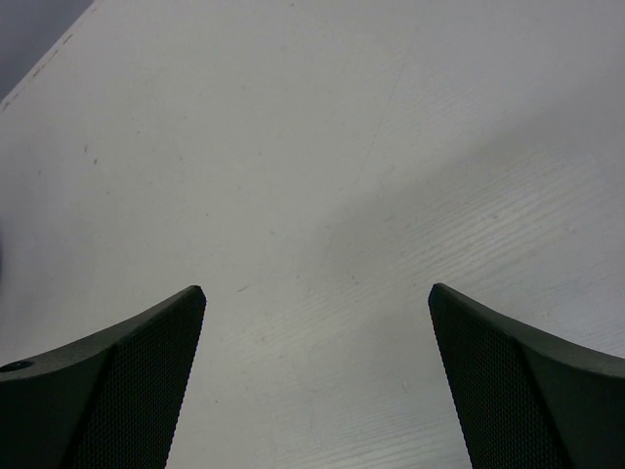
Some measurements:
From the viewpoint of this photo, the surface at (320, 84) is 305 mm away.
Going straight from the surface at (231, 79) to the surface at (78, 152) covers 223 mm.
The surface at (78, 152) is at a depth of 439 mm.
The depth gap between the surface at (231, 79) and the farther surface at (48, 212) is 102 mm.
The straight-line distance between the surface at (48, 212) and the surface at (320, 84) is 365 mm.
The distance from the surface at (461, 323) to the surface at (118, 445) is 96 mm.
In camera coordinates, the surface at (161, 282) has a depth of 353 mm.
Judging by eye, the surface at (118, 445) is 86 mm from the camera.
